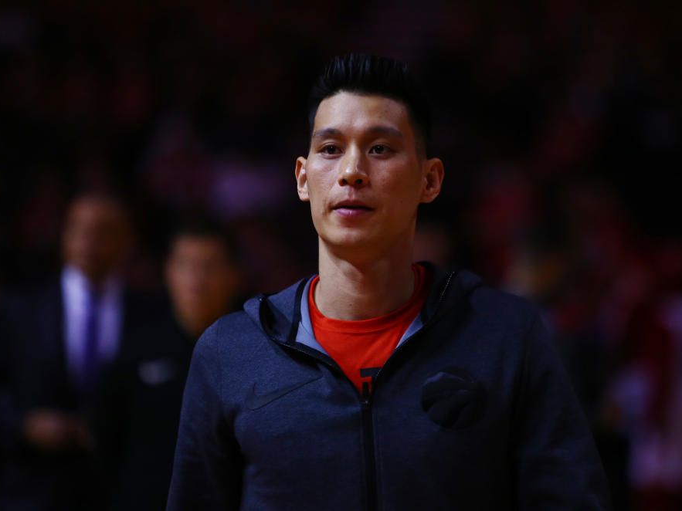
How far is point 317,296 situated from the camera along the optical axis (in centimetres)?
446

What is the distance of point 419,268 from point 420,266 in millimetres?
24

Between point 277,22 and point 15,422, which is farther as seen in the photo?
point 277,22

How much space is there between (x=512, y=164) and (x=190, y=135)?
2.56 metres

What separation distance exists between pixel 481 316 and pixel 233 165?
11.4m

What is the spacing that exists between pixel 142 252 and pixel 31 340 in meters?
5.97

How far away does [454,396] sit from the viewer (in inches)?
153

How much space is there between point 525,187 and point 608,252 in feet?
4.05

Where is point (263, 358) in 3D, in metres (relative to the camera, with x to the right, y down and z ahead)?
(-0.16, 0.21, 4.19)

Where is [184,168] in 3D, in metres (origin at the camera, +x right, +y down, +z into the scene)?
(-1.21, -0.67, 15.60)

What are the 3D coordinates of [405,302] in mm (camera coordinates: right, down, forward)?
(139, 101, 4359)

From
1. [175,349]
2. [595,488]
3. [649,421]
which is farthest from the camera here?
[649,421]

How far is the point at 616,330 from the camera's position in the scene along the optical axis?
11.7 metres

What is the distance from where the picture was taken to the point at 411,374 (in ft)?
13.2

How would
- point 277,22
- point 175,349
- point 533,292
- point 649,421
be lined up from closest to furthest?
1. point 175,349
2. point 533,292
3. point 649,421
4. point 277,22

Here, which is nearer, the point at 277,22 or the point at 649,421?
the point at 649,421

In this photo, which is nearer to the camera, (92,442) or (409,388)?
(409,388)

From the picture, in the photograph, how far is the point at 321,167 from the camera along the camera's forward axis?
13.8ft

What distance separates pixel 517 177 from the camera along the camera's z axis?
605 inches

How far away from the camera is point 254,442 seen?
400 centimetres

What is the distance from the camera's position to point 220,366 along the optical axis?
4234mm

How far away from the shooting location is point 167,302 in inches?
314

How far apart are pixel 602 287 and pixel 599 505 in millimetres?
8697
